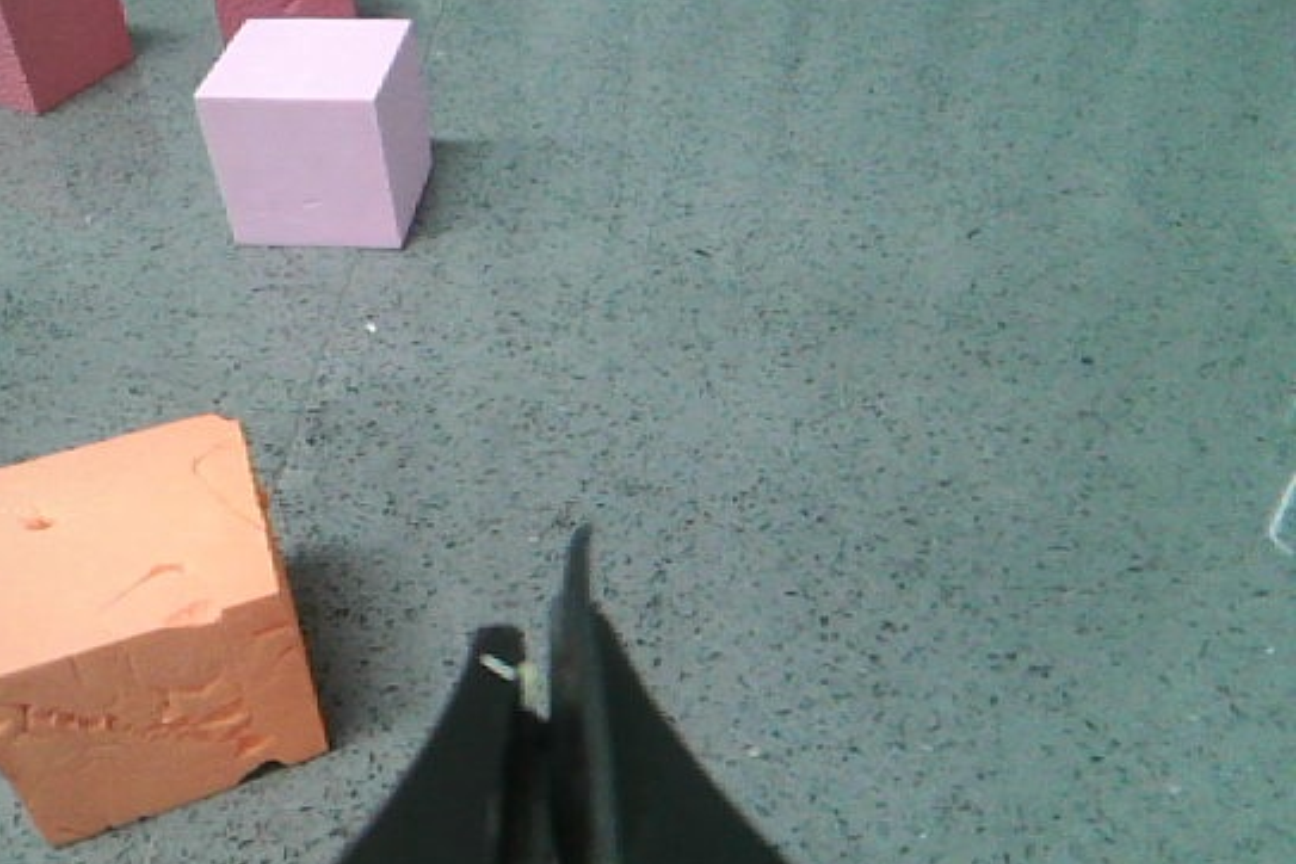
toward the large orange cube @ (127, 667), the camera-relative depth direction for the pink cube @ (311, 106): closer
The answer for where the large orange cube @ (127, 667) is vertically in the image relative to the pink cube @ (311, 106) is down.
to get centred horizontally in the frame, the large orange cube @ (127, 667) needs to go right.
